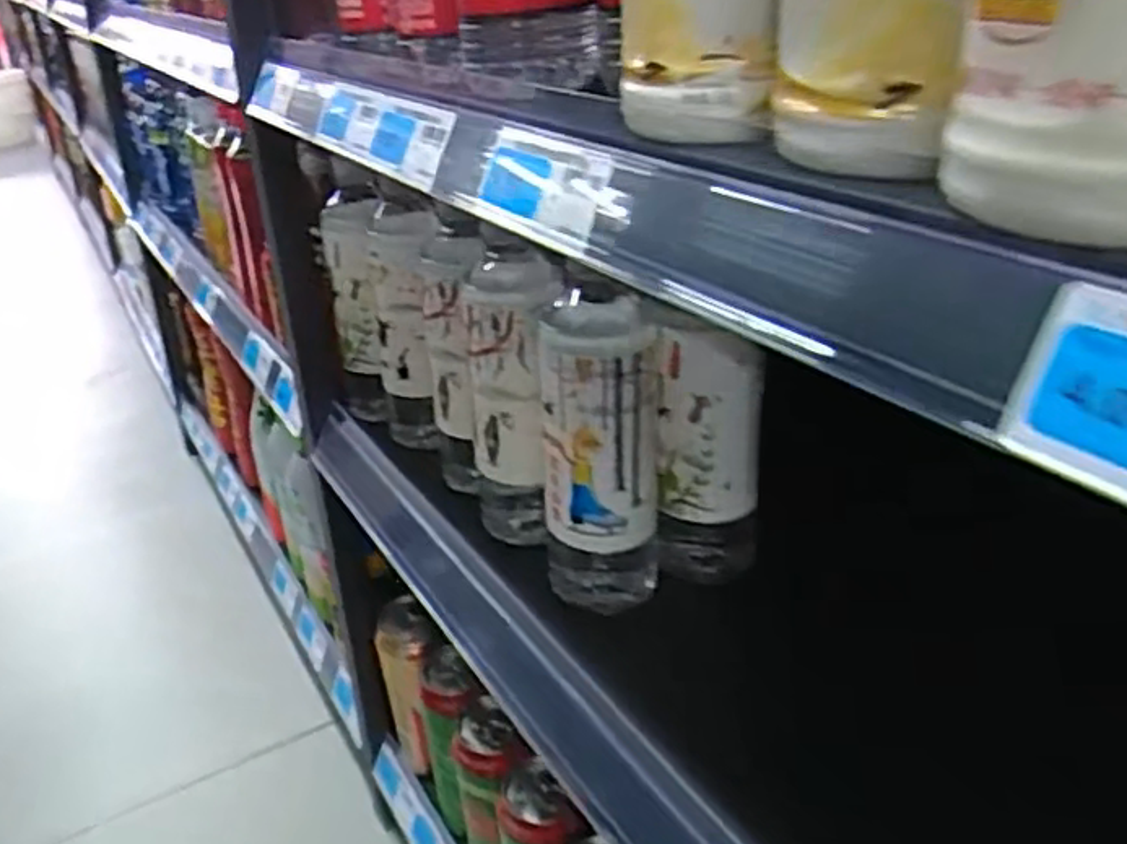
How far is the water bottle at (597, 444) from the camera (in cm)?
54.2
